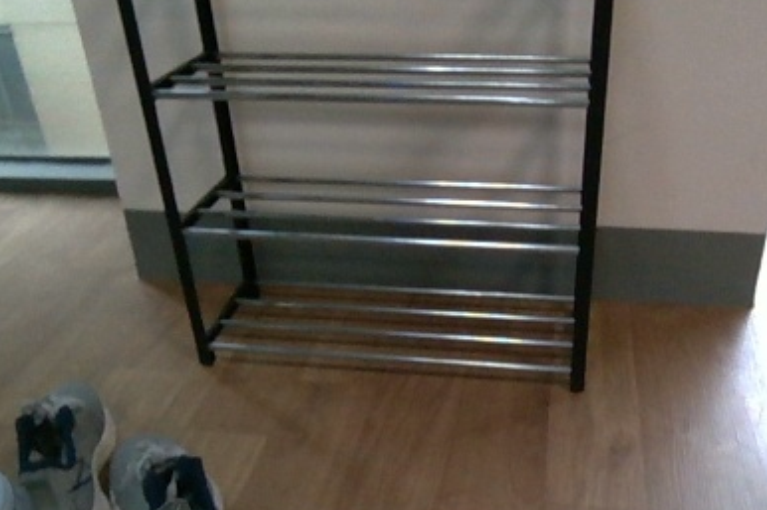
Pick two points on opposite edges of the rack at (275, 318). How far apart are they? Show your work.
Real span ≈ 50.7 cm
Opposite edges: (146, 128), (603, 128)
Apparent span = 603 - 146 = 457 px
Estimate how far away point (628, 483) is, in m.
0.84
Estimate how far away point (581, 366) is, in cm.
98.9
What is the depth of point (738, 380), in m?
1.00
